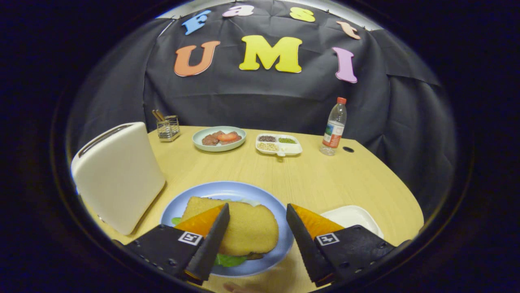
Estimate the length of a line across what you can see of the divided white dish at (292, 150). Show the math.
Real span ≈ 16.4 cm
Edges: (255, 143), (301, 146)
Span in the image = √((301 - 255)² + (146 - 143)²) = 46 px
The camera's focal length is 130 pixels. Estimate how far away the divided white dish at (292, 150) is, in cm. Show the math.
Distance = focal length × real span / span in the image = 130 × 16.4 / 46 = 46.3 cm
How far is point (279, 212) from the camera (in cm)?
18.2
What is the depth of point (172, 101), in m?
0.623
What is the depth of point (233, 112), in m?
0.694
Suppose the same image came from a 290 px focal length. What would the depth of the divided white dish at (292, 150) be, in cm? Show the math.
Distance = focal length × real span / span in the image = 290 × 16.4 / 46 = 103.4 cm
